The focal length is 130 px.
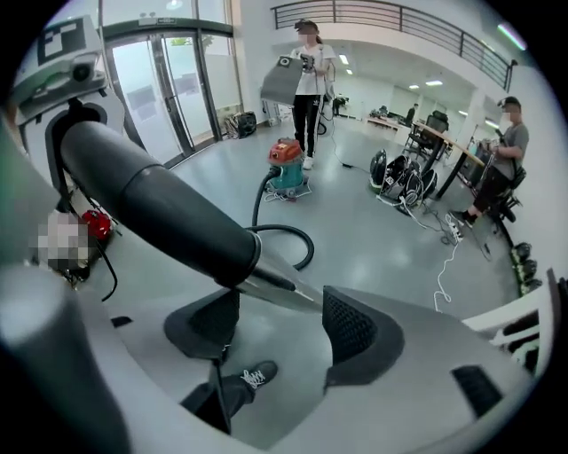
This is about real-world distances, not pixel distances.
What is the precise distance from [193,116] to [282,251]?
9.805 ft

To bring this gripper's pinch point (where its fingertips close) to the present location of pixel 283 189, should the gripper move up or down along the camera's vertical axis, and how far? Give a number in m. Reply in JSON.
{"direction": "up", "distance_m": 0.335}

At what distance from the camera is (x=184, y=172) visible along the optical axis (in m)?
1.820

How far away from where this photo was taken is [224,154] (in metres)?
2.085

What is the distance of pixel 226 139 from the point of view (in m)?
2.743

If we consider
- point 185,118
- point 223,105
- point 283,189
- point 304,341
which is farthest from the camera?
point 223,105

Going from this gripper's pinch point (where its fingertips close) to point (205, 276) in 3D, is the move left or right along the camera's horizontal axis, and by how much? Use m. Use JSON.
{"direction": "left", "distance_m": 0.489}

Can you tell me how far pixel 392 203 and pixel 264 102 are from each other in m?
3.785

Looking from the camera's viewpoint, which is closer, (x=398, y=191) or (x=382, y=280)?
(x=382, y=280)

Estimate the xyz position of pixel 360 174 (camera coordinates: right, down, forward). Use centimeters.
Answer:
(98.1, -58.7, 146.0)

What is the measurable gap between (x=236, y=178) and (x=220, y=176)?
26.1 cm

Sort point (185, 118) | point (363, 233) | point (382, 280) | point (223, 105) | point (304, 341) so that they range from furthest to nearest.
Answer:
point (223, 105) > point (185, 118) > point (363, 233) > point (382, 280) > point (304, 341)

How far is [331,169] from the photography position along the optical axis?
153.2cm

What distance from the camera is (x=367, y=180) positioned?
53.85 inches

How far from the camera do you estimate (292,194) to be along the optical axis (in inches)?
43.81

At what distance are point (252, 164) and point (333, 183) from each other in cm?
108.1

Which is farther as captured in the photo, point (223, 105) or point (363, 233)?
point (223, 105)

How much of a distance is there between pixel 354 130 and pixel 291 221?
3744 mm

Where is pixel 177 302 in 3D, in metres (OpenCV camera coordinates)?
(-0.661, 0.521, 0.652)

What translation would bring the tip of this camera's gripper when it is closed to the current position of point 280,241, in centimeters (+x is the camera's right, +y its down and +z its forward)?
(0.4, 8.5, 81.7)

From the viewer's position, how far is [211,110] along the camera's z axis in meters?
2.110

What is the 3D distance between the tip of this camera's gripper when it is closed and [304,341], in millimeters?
698

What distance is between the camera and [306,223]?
101.5 centimetres

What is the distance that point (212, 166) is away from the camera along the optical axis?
5.958 feet

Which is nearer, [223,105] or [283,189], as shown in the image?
[283,189]

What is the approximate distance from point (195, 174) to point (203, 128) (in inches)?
54.67

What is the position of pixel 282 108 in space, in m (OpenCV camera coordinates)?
(0.047, -3.609, 3.516)
